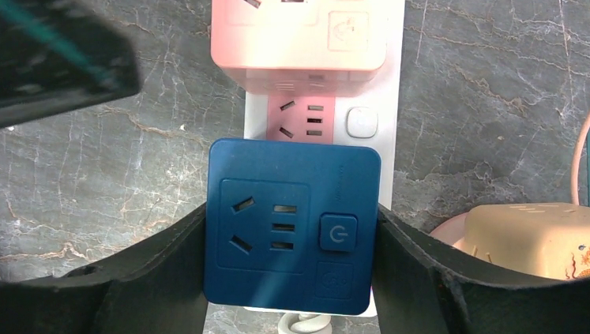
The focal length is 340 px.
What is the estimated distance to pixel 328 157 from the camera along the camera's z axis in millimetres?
113

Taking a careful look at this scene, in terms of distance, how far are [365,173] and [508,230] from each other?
0.07 metres

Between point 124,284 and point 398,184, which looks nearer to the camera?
point 124,284

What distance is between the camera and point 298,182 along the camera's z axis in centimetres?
11.3

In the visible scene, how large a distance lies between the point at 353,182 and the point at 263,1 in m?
0.07

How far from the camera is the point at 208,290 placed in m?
0.12

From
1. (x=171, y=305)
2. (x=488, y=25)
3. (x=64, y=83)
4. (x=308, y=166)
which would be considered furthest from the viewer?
(x=488, y=25)

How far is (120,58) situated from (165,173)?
0.14 m

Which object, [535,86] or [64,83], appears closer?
[64,83]

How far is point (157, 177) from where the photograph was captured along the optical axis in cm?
20.6

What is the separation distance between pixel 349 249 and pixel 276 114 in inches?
3.35

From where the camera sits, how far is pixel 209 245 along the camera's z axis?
116 millimetres

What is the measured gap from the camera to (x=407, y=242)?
0.10 m

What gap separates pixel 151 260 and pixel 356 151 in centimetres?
6.9

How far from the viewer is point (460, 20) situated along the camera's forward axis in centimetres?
19.8

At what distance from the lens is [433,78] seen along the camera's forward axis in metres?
0.20

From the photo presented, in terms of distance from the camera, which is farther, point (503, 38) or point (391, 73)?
point (503, 38)

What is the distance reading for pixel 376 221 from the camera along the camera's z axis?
0.382 feet

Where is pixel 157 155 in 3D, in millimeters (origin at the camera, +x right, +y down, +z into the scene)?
(-83, -7, 205)

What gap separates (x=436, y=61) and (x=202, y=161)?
15.0cm

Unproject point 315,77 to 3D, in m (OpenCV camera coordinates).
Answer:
(0.008, -0.033, 0.125)

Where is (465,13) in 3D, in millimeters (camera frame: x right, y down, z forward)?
(100, -89, 198)

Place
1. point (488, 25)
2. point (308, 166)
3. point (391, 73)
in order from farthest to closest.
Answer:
point (488, 25) > point (391, 73) > point (308, 166)
